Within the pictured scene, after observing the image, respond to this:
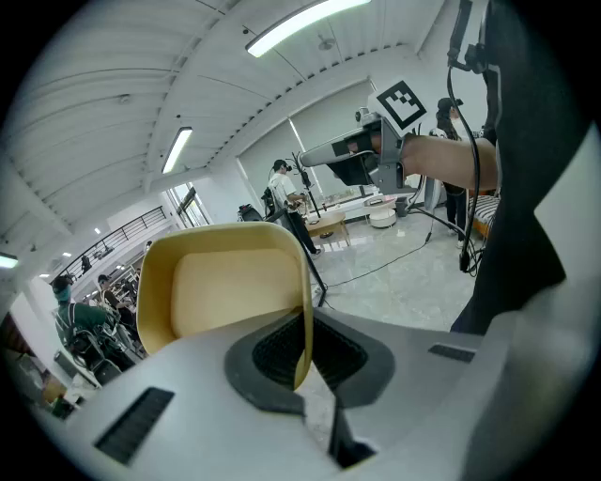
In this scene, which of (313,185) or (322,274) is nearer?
(322,274)

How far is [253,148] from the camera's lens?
118.06 inches

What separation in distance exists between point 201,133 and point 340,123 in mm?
2625

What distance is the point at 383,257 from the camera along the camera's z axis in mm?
1621

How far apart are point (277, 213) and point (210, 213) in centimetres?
446.1

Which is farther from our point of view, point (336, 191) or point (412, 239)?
point (336, 191)

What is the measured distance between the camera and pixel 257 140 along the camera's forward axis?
2857 mm

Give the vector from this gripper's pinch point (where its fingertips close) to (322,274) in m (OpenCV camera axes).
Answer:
(0.272, 0.440, 1.750)

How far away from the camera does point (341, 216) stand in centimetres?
219.4

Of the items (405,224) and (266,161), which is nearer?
(405,224)

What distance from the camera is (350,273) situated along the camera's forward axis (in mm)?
1643

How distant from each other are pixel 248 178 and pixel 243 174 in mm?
160

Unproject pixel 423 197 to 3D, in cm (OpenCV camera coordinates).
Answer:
(225.2, -74.7, 208.4)

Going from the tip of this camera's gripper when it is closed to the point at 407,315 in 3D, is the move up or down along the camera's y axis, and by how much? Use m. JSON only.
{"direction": "down", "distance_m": 0.573}

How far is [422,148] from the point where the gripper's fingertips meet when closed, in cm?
23.9

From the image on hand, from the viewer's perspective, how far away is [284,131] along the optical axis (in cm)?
261.6

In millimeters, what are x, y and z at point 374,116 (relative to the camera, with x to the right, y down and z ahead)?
(92, -154, 135)

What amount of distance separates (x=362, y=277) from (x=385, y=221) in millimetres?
1156

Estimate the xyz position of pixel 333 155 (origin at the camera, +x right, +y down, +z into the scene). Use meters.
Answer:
(0.044, -0.113, 0.175)

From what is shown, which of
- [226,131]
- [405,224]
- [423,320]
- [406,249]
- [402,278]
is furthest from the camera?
[226,131]

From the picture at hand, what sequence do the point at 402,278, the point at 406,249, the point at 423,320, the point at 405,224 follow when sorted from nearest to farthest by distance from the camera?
the point at 423,320
the point at 402,278
the point at 406,249
the point at 405,224

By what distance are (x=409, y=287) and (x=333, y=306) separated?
0.76 metres

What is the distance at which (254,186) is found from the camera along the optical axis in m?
3.48

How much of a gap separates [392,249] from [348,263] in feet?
1.99

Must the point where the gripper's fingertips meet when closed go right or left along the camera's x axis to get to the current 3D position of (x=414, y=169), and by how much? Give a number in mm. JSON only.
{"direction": "right", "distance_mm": 159}

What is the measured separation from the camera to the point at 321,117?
226.7 centimetres

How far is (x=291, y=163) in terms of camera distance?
2.94 metres
